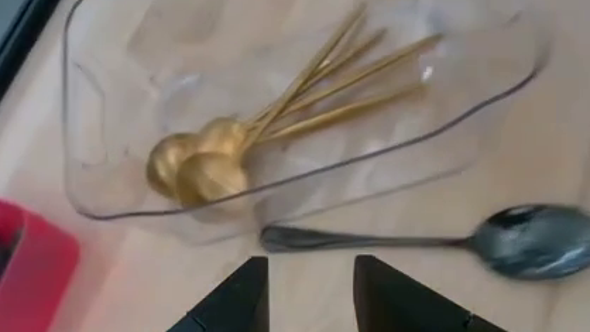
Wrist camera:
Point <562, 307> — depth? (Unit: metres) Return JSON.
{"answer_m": 0.263}

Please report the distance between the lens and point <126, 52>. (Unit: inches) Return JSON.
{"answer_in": 16.5}

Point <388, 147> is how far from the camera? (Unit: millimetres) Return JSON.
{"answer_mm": 326}

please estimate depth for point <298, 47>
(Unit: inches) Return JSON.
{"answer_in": 14.8}

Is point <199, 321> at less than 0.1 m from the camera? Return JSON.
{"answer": true}

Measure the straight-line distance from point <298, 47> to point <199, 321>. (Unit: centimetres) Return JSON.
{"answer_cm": 33.2}

